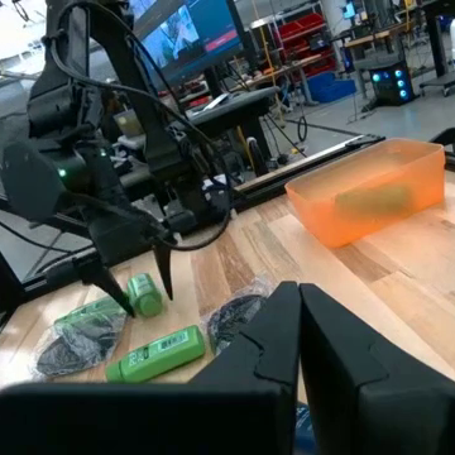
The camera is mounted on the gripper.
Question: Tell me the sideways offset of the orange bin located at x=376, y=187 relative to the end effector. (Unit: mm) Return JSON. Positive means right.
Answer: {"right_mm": 122}

